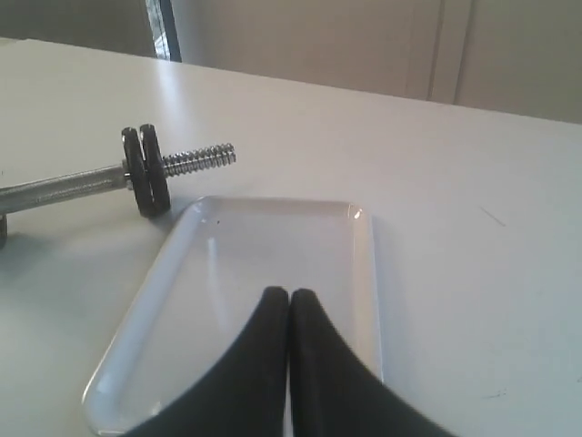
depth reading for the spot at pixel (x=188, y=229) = 440 mm
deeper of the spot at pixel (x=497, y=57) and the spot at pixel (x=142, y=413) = the spot at pixel (x=497, y=57)
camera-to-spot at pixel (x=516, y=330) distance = 321 mm
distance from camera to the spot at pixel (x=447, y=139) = 544 mm
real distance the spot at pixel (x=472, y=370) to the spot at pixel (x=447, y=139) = 316 mm
